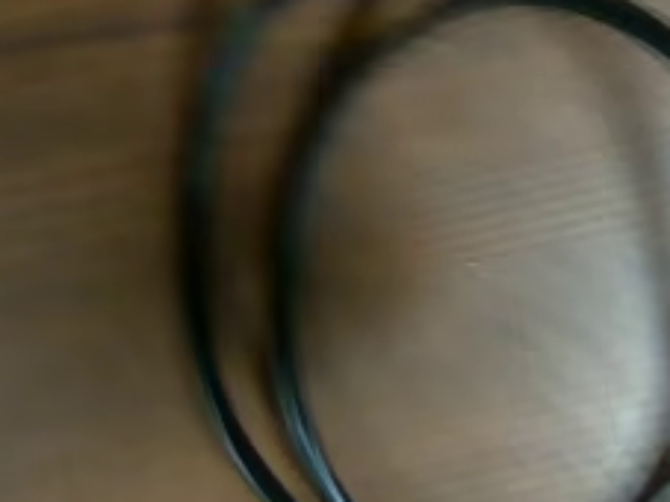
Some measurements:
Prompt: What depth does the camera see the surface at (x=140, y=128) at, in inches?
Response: 4.6

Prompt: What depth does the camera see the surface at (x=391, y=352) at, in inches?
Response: 5.1

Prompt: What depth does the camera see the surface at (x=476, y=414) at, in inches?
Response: 5.2

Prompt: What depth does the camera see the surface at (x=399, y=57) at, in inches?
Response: 4.6

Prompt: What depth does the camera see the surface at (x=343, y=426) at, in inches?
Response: 5.2

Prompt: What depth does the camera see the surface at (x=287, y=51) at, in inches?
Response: 4.6

